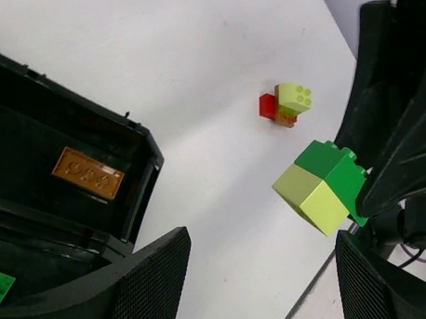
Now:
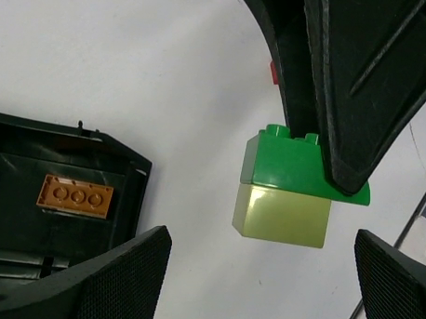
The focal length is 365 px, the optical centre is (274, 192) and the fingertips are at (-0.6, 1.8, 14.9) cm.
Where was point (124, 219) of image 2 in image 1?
[134, 206]
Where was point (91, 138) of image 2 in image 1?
[136, 130]
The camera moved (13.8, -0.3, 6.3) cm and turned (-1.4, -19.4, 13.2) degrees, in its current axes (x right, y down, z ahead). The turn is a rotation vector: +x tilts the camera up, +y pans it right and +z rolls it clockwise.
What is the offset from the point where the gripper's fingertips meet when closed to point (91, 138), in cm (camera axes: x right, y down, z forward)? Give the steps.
Same point in image 1: (136, 130)
Lens distortion: small
Corrected for the turn = (136, 130) rotated by (1.4, 19.4, -13.2) degrees = (254, 143)
Shift in x = 254 - 91 = 163 px
Pixels from centre = 254 - 274 = -20 px
Depth = (focal length * move right - pixels from centre * move ahead) / shift = (365 * 13.8 - (-20) * 6.3) / 163 = (5037 - (-126)) / 163 = 5163 / 163 = 31.7 cm
Right of the camera ≈ -16.1 cm
Down from the camera ≈ -4.7 cm
Offset = (right, down, depth) - fingertips = (-16.1, -4.7, 31.7) - (-0.6, 1.8, 14.9) = (-15.5, -6.5, 16.8) cm
Would closing now pinch that exact spot? no
